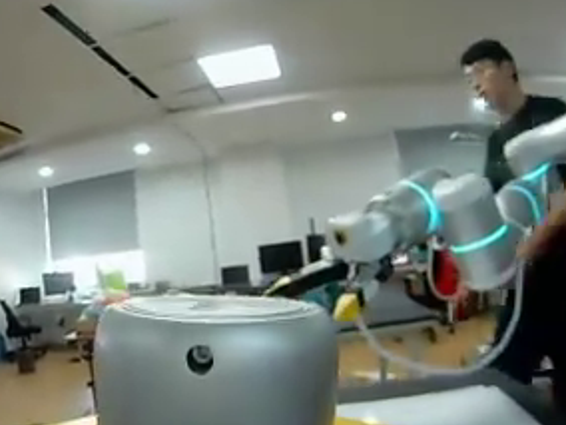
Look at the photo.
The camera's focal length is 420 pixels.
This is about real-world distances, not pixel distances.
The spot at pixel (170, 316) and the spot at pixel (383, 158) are 5.4 m apart.
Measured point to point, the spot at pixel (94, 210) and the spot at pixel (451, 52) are 4.5 m apart.
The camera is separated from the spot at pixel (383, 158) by 5.2 m.
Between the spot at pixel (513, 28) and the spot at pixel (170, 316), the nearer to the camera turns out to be the spot at pixel (170, 316).
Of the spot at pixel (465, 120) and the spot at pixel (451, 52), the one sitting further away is the spot at pixel (465, 120).
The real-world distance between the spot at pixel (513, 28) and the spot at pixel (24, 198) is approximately 6.1 m.
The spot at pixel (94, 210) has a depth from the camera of 5.1 m.
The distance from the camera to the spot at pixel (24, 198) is 5.1 m.
